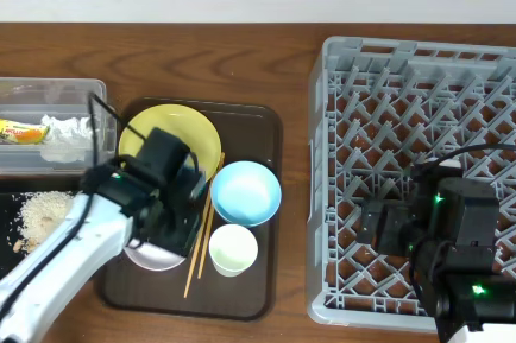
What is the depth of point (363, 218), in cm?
70.7
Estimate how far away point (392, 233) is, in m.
0.69
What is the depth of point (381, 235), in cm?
69.3
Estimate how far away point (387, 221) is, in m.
0.69
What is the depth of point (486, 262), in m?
0.56
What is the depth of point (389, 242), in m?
0.70
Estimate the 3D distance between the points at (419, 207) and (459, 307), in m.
0.20
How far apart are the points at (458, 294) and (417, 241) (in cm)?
13.1
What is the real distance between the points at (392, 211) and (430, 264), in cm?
10.0
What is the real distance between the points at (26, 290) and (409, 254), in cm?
45.0
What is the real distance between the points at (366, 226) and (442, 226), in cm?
13.7
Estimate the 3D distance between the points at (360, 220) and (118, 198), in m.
0.34
